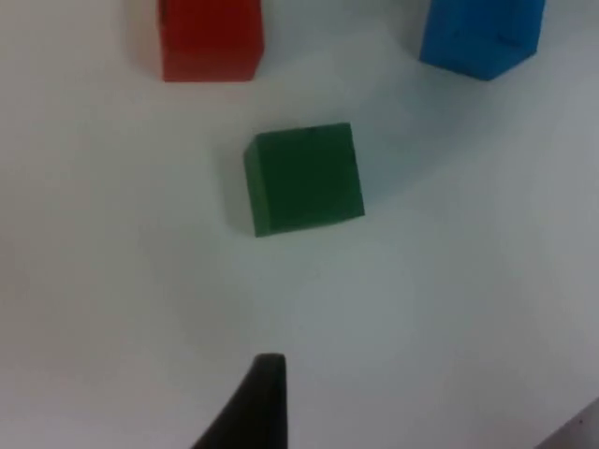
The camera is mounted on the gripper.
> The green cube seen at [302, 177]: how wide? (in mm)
Best guess: 60 mm.
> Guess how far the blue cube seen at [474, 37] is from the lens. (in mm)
Around 315 mm.
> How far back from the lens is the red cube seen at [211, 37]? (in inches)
Roughly 11.0 in.
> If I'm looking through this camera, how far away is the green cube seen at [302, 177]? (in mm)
I'd estimate 284 mm.
